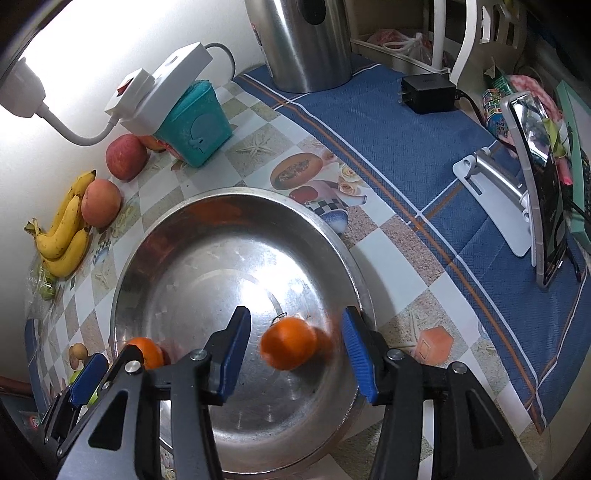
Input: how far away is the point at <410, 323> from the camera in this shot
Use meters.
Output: Around 0.142 m.
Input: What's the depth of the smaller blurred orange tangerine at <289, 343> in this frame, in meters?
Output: Close to 0.128 m.
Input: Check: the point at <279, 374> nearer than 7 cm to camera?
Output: no
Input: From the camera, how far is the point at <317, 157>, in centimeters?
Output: Its depth is about 20.6 cm.
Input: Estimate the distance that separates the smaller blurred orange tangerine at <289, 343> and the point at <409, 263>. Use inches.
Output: I'd say 4.1 in.
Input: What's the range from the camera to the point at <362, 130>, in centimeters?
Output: Roughly 21.0 cm.
